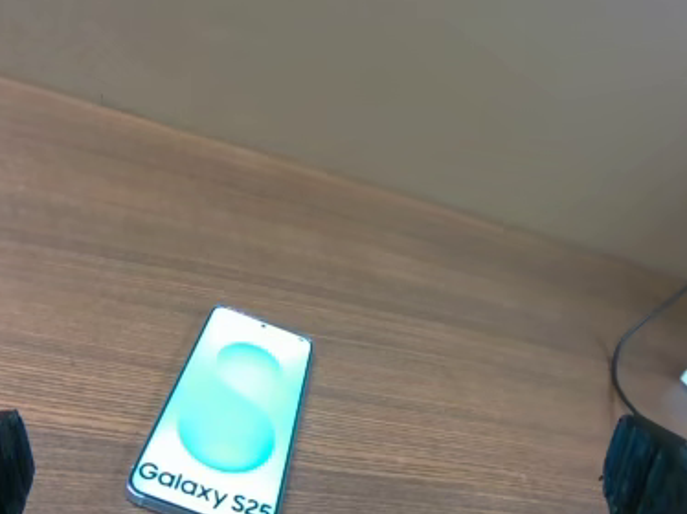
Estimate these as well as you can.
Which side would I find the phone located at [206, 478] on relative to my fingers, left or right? Left
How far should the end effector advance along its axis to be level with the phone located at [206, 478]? 12.7 cm
